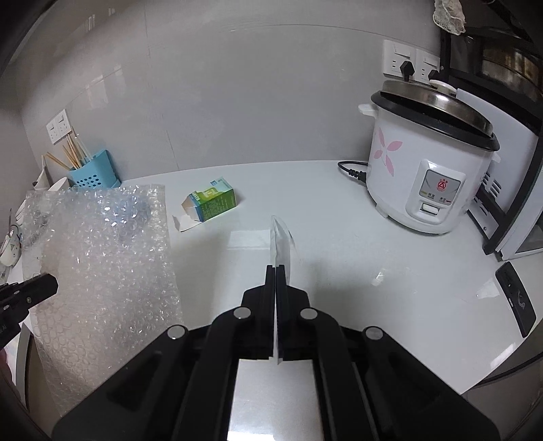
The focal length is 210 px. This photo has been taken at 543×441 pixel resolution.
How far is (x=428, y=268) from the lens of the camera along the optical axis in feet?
0.868

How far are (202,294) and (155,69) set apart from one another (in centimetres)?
48.3

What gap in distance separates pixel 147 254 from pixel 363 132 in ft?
1.624

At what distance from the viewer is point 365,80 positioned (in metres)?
0.353

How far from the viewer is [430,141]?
202 millimetres

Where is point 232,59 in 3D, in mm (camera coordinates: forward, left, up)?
(331, 92, 333)

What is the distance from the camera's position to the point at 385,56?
0.989 feet

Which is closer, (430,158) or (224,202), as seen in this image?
(430,158)

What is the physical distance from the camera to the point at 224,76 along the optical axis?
35.8 cm

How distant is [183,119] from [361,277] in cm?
49.4

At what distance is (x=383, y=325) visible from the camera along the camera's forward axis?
21.7 cm

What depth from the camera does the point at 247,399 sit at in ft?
0.544

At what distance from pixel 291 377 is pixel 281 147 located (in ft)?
1.506

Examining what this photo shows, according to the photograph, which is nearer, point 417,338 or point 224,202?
point 417,338

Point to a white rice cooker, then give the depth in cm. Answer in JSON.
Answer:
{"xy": [428, 169], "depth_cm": 22.1}

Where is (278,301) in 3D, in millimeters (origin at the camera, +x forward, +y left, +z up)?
(92, -1, -37)

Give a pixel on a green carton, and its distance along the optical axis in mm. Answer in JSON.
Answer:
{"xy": [211, 203], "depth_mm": 351}

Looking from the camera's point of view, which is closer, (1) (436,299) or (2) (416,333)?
(2) (416,333)

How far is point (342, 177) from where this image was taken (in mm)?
449

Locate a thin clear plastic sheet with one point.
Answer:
(280,237)
